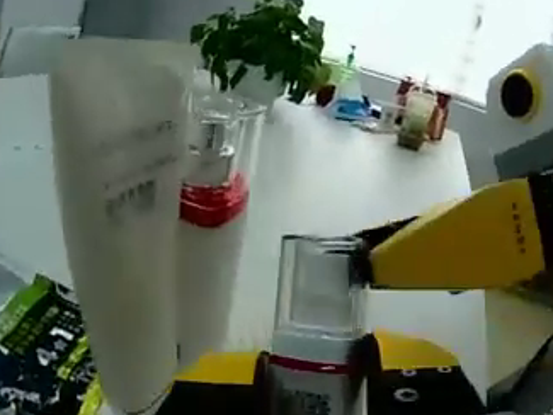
When you look at this picture and think about how far things are from the camera, which would you say is nearer, the spot at (162,119) or the spot at (319,208)? -> the spot at (162,119)
The spot at (344,351) is it farther from camera than the spot at (252,72)? Return a boolean. -> false
From the camera, how far is the spot at (276,45)? -> The camera is 0.793 m from the spot at (276,45).
Is it the case that the spot at (79,403) lies farther from the camera than the spot at (455,259)? Return a boolean. -> true
